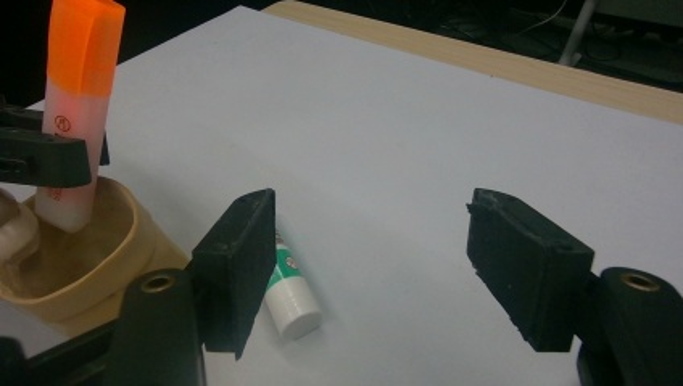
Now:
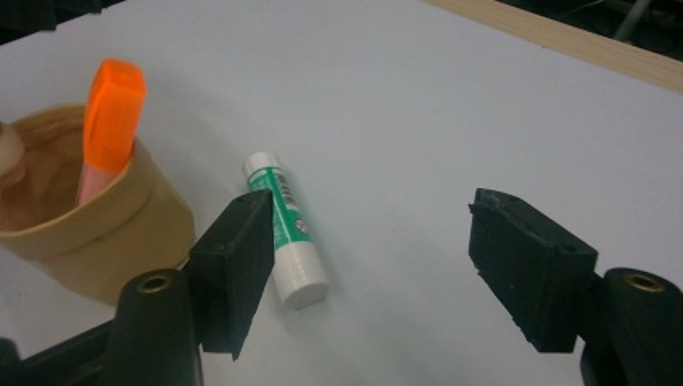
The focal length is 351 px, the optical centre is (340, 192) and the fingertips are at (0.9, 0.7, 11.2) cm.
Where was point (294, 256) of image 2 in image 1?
[287, 291]
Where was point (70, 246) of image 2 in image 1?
[86, 305]
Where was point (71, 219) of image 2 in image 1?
[89, 280]
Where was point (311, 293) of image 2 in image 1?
[306, 322]
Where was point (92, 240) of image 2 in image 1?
[106, 297]
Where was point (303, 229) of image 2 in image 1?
[293, 265]
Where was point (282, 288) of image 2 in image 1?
[279, 321]
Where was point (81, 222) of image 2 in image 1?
[97, 282]
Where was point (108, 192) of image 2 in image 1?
[118, 253]
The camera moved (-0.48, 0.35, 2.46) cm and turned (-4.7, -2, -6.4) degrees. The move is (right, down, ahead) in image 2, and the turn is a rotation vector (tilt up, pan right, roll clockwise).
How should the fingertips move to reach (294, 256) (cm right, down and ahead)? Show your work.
In image 1: (287, 291)
Lens distortion: small
Without the rotation = (287, 291) rotated by (4.7, 2, 6.4) degrees = (291, 255)
Shift in x = 291 − 294 = -3 px, too small to triangulate
Estimated depth ≈ 17.4 cm
Right of the camera = (x − centre x) × depth ÷ focal length = (294 − 340) × 17.4 ÷ 351 = -2.3 cm
Down from the camera = (y − centre y) × depth ÷ focal length = (256 − 192) × 17.4 ÷ 351 = 3.2 cm
Offset = (right, down, depth) − fingertips = (-2.3, 3.2, 17.4) − (0.9, 0.7, 11.2) = (-3.2, 2.5, 6.2) cm
Between the fingers? no
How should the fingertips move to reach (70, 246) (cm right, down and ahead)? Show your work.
In image 1: (86, 305)
Lens distortion: small
Without the rotation = (86, 305) rotated by (4.7, 2, 6.4) degrees = (100, 245)
Shift in x = 100 − 70 = 30 px
Pixels from centre = 100 − 340 = -240 px
Depth = (focal length × move right − pixels from centre × move ahead) ÷ shift = (351 × (-0.48) − (-240) × 2.46) ÷ 30 = (-168.48 − (-590.4)) ÷ 30 = 421.92 ÷ 30 = 14.1 cm
Right of the camera ≈ -11.0 cm
Down from the camera ≈ 2.2 cm
Offset = (right, down, depth) − fingertips = (-11.0, 2.2, 14.1) − (0.9, 0.7, 11.2) = (-11.9, 1.5, 2.9) cm
Between the fingers? no
